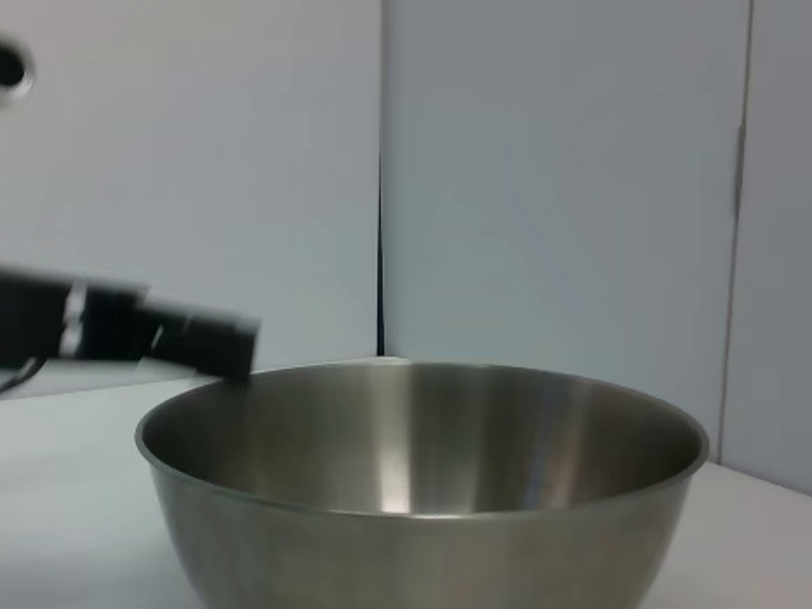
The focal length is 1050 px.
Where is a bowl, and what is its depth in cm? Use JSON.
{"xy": [419, 538], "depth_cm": 32.8}
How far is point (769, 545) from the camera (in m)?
0.529
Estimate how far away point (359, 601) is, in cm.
34.4
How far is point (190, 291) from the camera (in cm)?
90.1
